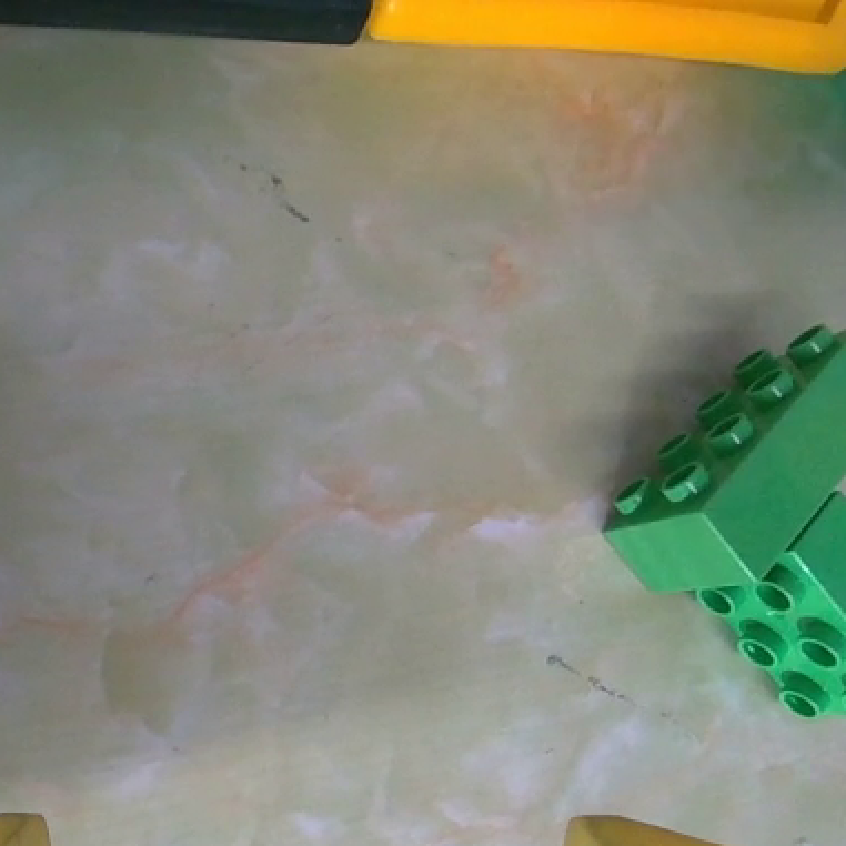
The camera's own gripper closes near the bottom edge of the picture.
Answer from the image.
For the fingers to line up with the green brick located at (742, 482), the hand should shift 9 centimetres right.
